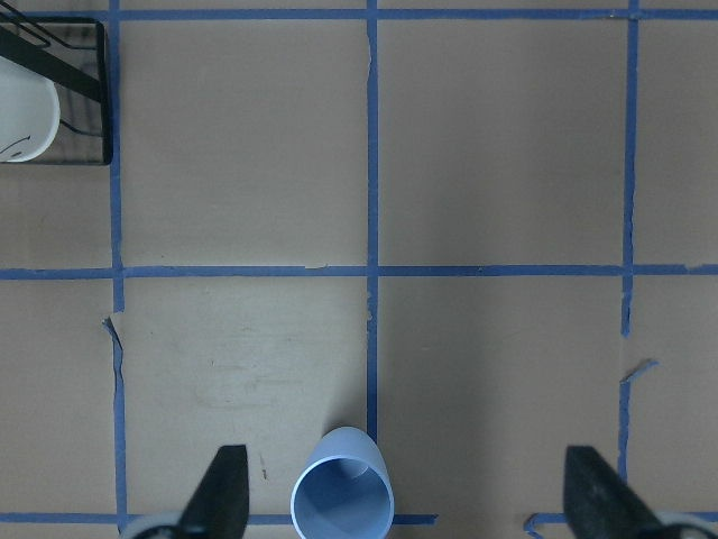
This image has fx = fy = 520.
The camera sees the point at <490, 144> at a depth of 48.9 centimeters.
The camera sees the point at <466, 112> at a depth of 48.8 centimeters.
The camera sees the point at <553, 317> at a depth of 49.6 centimeters.
